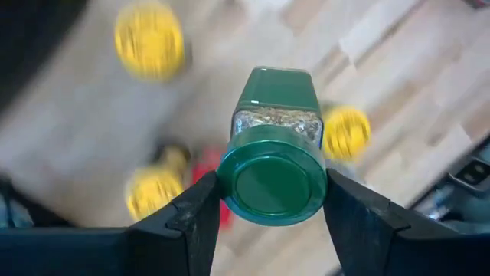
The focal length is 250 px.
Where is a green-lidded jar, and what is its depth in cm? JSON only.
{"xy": [271, 169], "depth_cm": 9.0}
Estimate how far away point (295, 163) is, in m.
0.088
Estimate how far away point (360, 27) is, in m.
0.307
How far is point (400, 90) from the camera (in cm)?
34.0
